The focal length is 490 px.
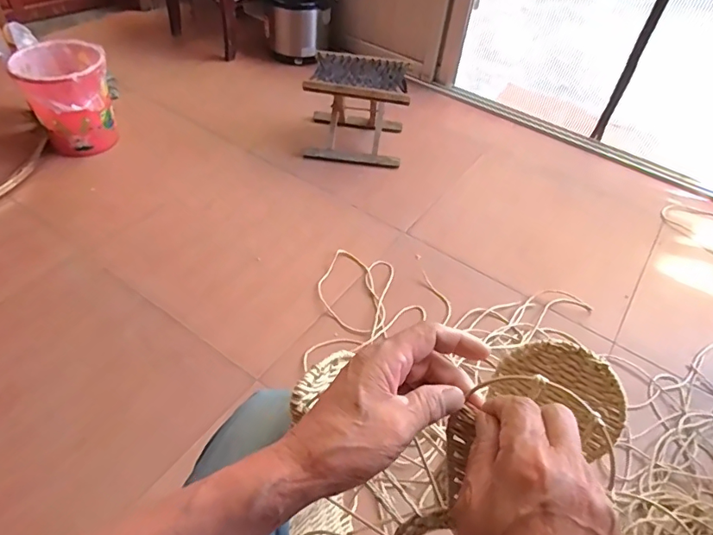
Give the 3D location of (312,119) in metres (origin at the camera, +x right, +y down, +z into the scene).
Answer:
(-0.148, -0.504, 1.659)

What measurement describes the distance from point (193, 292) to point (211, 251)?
13.8cm

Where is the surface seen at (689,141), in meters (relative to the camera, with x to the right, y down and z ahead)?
(1.076, -0.409, 1.575)

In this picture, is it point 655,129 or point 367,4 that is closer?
point 655,129

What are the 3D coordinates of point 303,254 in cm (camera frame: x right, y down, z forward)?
(-13.8, -3.2, 126.3)

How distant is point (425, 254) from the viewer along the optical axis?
4.185ft

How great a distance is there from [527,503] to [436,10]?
184.1cm

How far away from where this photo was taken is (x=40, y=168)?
140.0cm

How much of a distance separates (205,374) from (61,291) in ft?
1.392

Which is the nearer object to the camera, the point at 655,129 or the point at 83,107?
the point at 83,107

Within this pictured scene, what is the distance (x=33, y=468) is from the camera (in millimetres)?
873

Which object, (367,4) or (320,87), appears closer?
(320,87)

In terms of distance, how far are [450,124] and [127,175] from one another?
1.061 metres

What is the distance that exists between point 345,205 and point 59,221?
759mm

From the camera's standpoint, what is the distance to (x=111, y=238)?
1254 millimetres

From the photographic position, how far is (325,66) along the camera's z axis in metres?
1.470

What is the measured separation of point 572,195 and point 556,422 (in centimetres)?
132.7

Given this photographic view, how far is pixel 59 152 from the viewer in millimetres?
1422

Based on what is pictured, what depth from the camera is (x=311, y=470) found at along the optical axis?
0.299 metres

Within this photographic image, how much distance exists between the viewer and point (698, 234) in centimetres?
141.1

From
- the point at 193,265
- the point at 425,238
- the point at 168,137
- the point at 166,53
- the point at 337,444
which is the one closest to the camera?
the point at 337,444

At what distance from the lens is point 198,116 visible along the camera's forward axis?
63.26 inches

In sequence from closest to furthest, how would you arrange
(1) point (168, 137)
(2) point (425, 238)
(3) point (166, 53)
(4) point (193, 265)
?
1. (4) point (193, 265)
2. (2) point (425, 238)
3. (1) point (168, 137)
4. (3) point (166, 53)
